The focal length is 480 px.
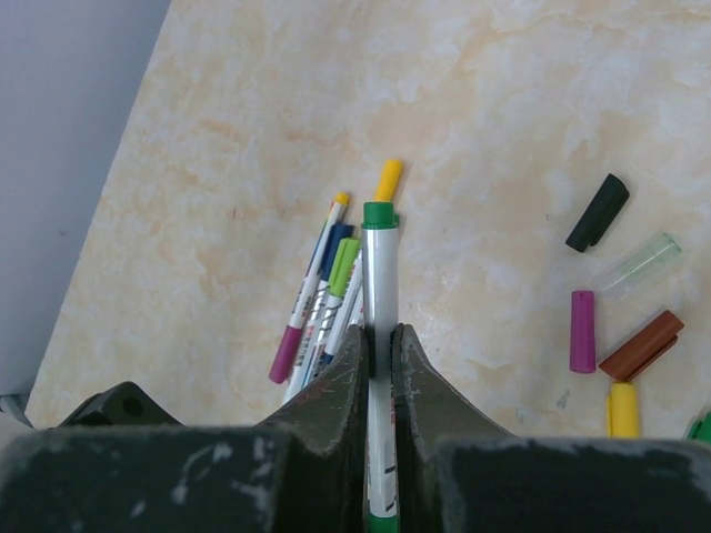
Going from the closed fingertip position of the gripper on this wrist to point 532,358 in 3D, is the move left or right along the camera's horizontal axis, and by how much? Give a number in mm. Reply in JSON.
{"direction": "right", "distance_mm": 86}

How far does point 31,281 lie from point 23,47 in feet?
0.812

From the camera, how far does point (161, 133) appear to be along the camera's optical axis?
0.487 m

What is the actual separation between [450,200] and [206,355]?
0.789ft

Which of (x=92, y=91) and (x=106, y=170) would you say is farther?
(x=106, y=170)

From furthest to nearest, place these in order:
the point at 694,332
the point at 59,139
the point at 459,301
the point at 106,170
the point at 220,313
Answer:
the point at 106,170, the point at 59,139, the point at 220,313, the point at 459,301, the point at 694,332

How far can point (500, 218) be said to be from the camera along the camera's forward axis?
27.3 cm

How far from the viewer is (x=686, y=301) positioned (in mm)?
214

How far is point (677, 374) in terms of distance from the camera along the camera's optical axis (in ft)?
0.695

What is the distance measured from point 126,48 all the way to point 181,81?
12.0 centimetres

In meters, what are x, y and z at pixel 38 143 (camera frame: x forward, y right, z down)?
(0.525, -0.327, -0.127)

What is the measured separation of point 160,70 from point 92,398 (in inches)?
16.62

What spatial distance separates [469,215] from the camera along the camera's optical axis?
28.5 centimetres

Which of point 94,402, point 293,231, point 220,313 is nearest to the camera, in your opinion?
point 94,402

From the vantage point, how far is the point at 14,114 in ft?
1.646

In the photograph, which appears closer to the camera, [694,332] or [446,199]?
[694,332]

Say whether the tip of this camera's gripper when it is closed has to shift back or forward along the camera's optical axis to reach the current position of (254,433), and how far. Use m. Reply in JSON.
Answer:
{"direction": "back", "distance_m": 0.113}

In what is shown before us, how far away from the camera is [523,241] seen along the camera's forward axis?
0.263m

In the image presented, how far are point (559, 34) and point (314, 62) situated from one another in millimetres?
187

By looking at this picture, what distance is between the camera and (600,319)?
235mm

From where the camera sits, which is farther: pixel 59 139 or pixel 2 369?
pixel 2 369

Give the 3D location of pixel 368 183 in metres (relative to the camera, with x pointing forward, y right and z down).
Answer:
(0.333, 0.010, -0.057)

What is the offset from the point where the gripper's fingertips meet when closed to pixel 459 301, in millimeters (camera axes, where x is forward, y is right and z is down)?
(133, 52, -1)

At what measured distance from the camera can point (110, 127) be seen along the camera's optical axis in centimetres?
56.4

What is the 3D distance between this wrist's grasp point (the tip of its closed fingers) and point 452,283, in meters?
0.146

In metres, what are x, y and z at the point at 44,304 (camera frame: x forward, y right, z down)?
(0.593, -0.362, 0.045)

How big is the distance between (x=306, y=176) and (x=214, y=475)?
345mm
